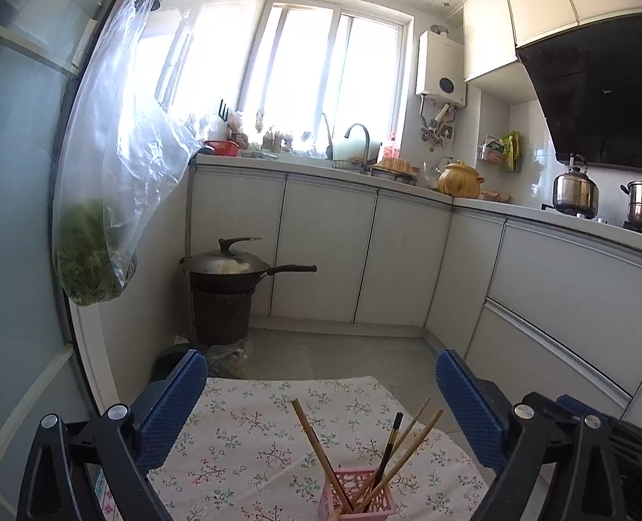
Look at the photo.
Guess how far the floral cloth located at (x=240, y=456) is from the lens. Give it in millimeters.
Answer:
362
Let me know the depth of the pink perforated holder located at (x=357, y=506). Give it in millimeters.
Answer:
253
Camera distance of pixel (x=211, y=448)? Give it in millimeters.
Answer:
364
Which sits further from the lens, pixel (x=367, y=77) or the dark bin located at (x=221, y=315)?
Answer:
pixel (x=367, y=77)
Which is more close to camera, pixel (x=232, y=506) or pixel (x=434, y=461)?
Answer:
pixel (x=232, y=506)
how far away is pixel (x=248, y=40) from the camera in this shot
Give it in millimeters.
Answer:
1478
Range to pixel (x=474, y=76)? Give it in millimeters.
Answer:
1249
